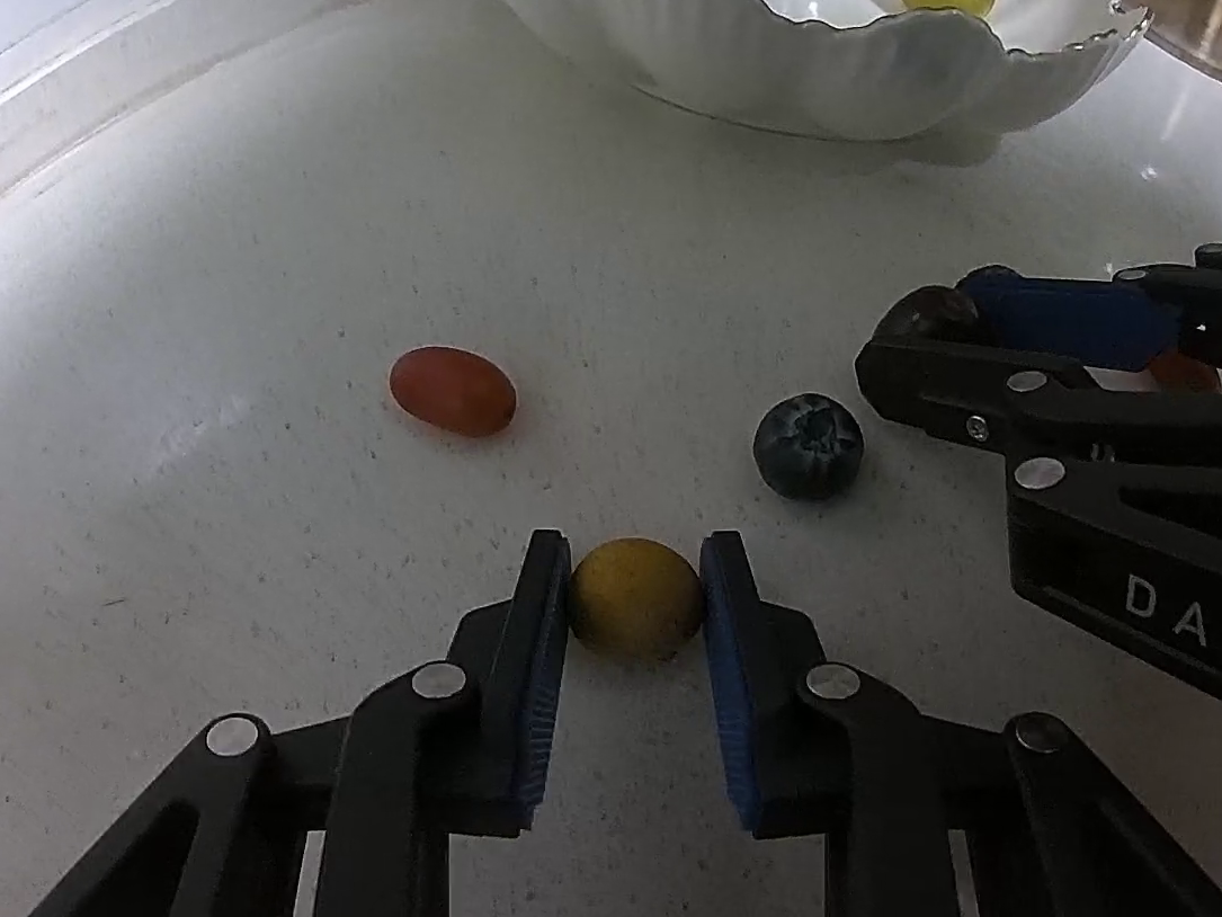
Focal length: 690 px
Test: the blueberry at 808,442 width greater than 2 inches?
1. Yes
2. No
2
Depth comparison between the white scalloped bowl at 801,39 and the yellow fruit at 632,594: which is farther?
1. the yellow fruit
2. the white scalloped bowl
2
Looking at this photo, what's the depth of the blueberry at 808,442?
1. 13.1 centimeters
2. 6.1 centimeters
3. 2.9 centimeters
1
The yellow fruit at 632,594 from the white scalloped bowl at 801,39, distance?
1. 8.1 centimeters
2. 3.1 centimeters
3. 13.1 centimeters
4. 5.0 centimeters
3
